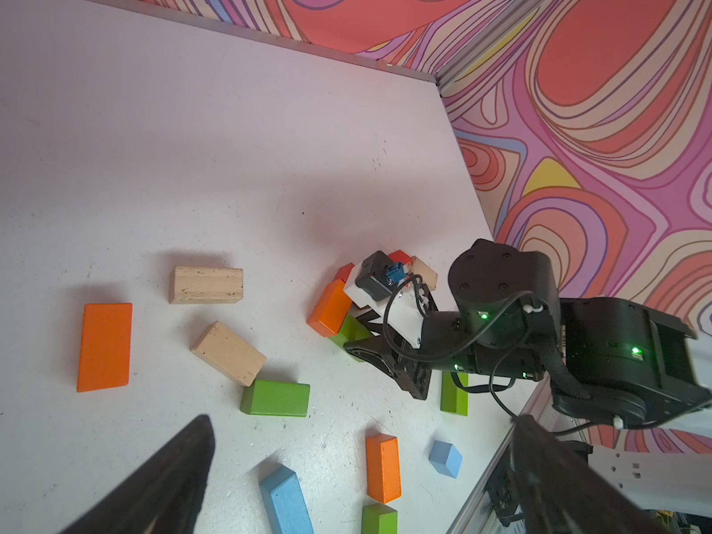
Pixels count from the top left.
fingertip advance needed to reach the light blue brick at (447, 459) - 19 centimetres.
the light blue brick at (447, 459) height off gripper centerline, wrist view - Down by 32 centimetres.
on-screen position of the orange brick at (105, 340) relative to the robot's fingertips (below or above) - Above.
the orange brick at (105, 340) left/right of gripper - Left.
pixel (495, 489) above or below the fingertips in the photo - Below.
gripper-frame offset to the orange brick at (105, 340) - Left by 19 centimetres, down by 6 centimetres, forward by 11 centimetres.
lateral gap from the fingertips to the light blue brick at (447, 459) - Right by 12 centimetres.
